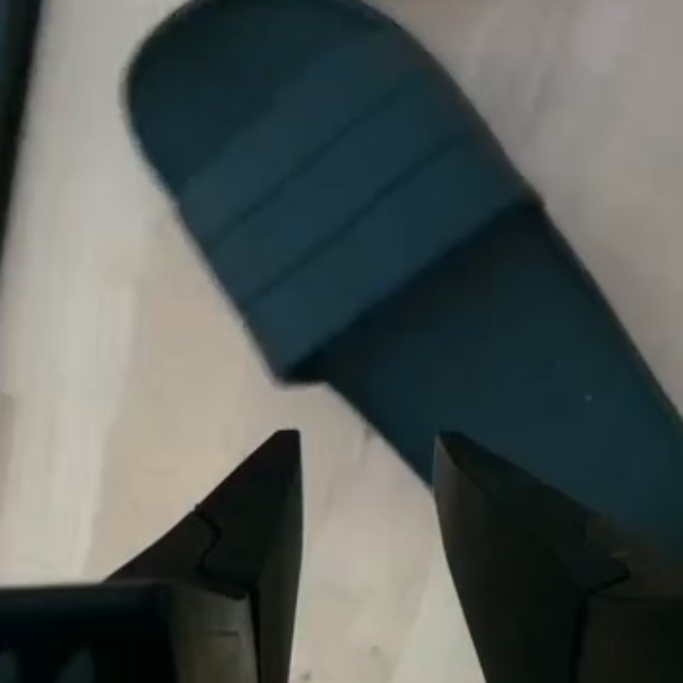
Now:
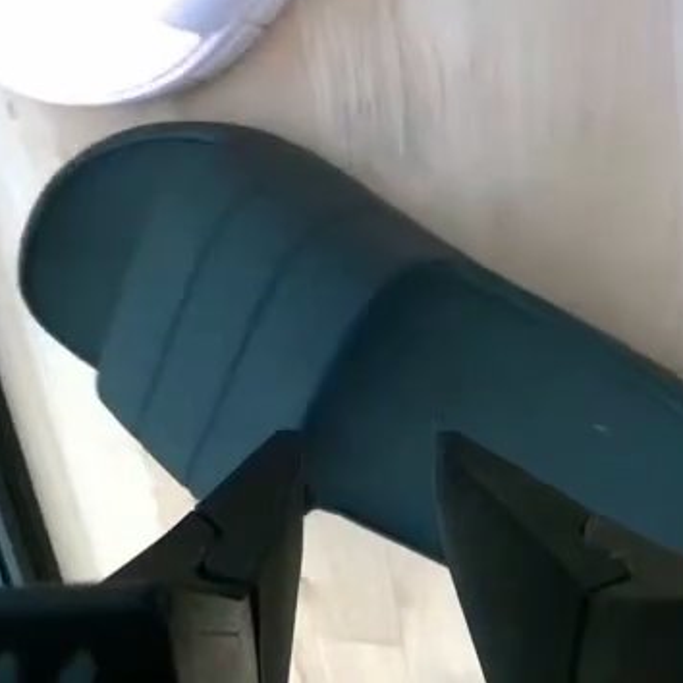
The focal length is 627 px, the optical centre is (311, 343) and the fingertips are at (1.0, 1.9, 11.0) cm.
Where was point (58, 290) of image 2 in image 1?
[164, 105]
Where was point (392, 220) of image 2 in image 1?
[501, 172]
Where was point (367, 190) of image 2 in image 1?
[491, 134]
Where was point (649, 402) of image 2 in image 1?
[635, 386]
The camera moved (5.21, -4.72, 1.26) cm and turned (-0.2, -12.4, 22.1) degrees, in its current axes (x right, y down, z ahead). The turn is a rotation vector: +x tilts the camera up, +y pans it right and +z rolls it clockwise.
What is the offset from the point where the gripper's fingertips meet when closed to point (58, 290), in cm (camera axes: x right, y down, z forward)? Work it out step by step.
Match in image 1: (164, 105)
Lens distortion: small
With the camera's turn undone = (164, 105) rotated by (0.2, 12.4, -22.1) degrees = (224, 157)
Shift in x = 224 - 58 = 166 px
Pixels from centre = 224 - 311 = -87 px
Depth = (focal length * move right - pixels from centre * move ahead) / shift = (627 * 5.21 - (-87) * 1.26) / 166 = (3266.67 - (-109.62)) / 166 = 3376.29 / 166 = 20.3 cm
Right of the camera = (x - centre x) * depth / focal length = (58 - 311) * 20.3 / 627 = -8.2 cm
Down from the camera = (y - centre y) * depth / focal length = (290 - 343) * 20.3 / 627 = -1.7 cm
From the fingertips = (right, down, depth) - fingertips = (-8.2, -1.7, 20.3) - (1.0, 1.9, 11.0) = (-9.2, -3.6, 9.3) cm
Between the fingers? no
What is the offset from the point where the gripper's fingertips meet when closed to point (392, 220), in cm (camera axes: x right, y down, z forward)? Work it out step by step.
Match in image 1: (501, 172)
Lens distortion: small
With the camera's turn undone = (501, 172) rotated by (0.2, 12.4, -22.1) degrees = (569, 65)
Shift in x = 569 - 392 = 177 px
Pixels from centre = 569 - 311 = 258 px
Depth = (focal length * move right - pixels from centre * move ahead) / shift = (627 * 5.21 - 258 * 1.26) / 177 = (3266.67 - 325.08) / 177 = 2941.59 / 177 = 16.6 cm
Right of the camera = (x - centre x) * depth / focal length = (392 - 311) * 16.6 / 627 = 2.1 cm
Down from the camera = (y - centre y) * depth / focal length = (220 - 343) * 16.6 / 627 = -3.3 cm
From the fingertips = (right, down, depth) - fingertips = (2.1, -3.3, 16.6) - (1.0, 1.9, 11.0) = (1.1, -5.2, 5.6) cm
Between the fingers? no
